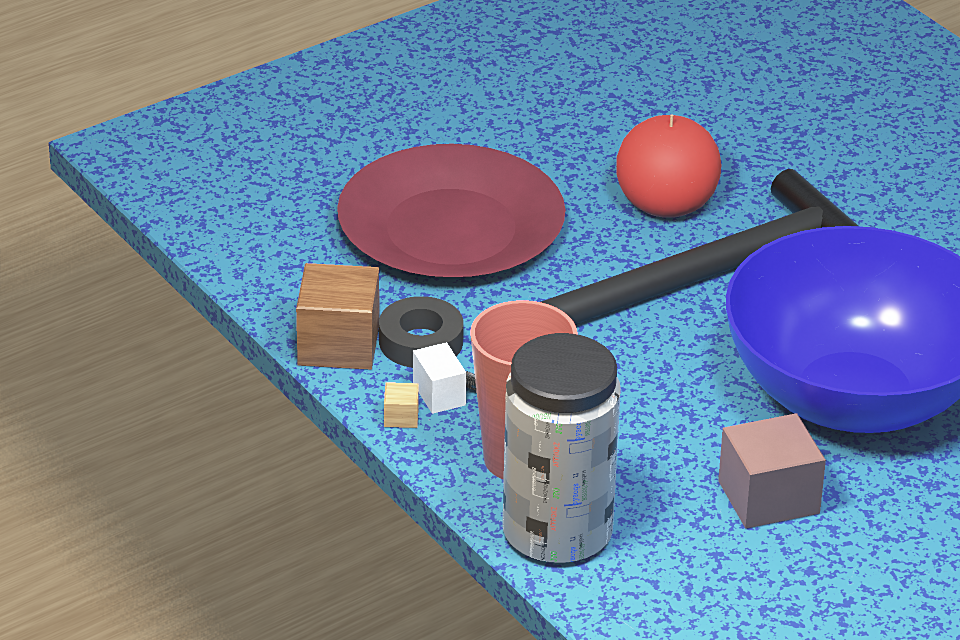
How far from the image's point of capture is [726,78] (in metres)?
2.608

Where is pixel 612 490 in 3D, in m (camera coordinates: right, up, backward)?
(0.090, -0.115, -2.115)

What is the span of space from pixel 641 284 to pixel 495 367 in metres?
0.252

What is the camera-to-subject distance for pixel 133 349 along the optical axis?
10.817 ft

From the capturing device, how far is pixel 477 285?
237.7 centimetres

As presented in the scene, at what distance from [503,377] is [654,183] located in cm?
33.2

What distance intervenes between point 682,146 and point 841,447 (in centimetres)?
30.0

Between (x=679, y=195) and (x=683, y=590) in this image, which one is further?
(x=679, y=195)

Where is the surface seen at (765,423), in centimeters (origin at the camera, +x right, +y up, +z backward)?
(19.8, -7.2, -217.2)

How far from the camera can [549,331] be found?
217.9 centimetres

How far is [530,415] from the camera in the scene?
6.736 feet

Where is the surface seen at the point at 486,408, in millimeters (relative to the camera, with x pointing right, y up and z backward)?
(4, -61, -2163)

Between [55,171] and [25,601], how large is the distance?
607 millimetres

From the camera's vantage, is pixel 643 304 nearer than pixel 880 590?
No

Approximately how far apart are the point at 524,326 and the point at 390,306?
171 mm

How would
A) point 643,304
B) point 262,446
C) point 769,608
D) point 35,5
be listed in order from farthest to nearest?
point 35,5 > point 262,446 > point 643,304 > point 769,608

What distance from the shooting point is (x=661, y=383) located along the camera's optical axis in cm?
228.7

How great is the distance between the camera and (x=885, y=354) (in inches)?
90.91

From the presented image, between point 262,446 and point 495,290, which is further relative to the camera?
point 262,446

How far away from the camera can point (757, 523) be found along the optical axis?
2.161 m

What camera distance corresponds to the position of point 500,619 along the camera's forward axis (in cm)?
297.9

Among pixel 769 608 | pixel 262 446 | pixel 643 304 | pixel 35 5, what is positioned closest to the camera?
pixel 769 608

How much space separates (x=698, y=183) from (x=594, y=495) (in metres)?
0.395
